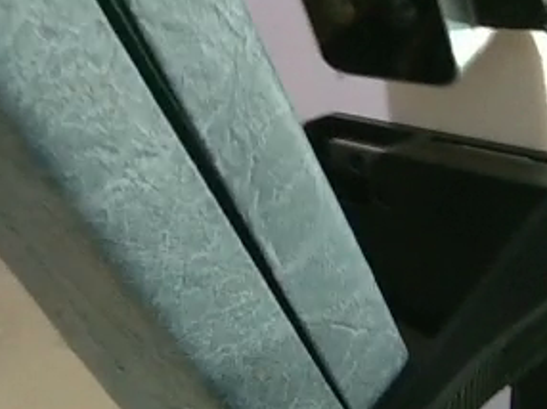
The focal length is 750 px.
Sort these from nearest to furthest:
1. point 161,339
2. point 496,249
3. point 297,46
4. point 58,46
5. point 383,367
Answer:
point 58,46 < point 161,339 < point 383,367 < point 496,249 < point 297,46

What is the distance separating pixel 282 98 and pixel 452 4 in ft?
0.242

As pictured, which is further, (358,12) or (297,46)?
(297,46)

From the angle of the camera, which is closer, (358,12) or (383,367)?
(383,367)

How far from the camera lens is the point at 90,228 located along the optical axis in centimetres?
9.3

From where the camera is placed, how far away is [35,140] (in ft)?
0.279

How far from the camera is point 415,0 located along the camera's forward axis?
0.163 metres

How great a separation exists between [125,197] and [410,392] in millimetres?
63

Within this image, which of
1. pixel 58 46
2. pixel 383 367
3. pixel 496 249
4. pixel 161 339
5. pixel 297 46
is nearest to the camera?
pixel 58 46

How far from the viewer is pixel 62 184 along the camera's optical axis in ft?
0.292

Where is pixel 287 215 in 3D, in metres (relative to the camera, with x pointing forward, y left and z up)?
(0.108, -0.002, -0.001)

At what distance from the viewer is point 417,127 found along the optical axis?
201 millimetres

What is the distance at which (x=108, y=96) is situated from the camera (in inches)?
3.47

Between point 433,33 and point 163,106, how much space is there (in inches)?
3.58

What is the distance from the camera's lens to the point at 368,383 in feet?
0.417

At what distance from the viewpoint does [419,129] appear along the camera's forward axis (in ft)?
0.653

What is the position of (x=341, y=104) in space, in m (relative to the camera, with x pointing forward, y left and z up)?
(0.795, -0.072, 0.108)

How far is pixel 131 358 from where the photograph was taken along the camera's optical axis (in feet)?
0.398

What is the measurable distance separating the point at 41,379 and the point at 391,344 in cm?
44.1

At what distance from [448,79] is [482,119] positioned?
0.023 m

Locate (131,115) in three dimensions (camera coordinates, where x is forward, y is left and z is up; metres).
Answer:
(0.091, 0.017, 0.011)

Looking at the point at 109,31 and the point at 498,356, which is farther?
the point at 498,356

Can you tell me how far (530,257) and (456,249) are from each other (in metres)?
0.026
